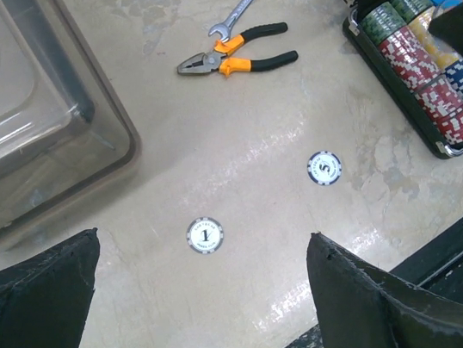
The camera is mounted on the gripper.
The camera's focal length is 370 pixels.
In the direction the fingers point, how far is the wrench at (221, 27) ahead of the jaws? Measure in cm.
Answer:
34.7 cm.
